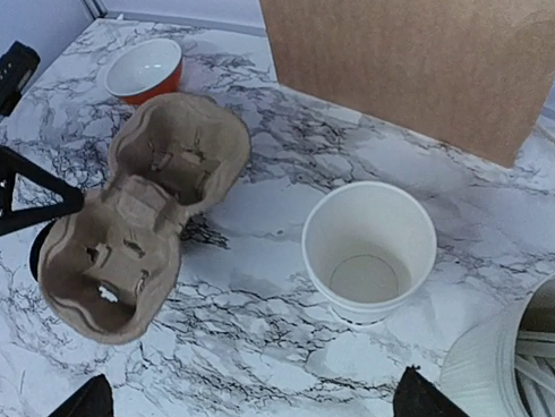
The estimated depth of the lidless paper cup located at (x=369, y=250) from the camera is 34cm.
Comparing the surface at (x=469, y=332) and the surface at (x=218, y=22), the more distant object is the surface at (x=218, y=22).
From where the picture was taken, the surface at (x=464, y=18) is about 27cm away.
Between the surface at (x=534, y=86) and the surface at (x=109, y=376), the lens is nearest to the surface at (x=534, y=86).
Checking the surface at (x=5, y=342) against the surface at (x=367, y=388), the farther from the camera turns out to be the surface at (x=5, y=342).
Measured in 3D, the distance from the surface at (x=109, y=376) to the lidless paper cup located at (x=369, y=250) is 29cm.
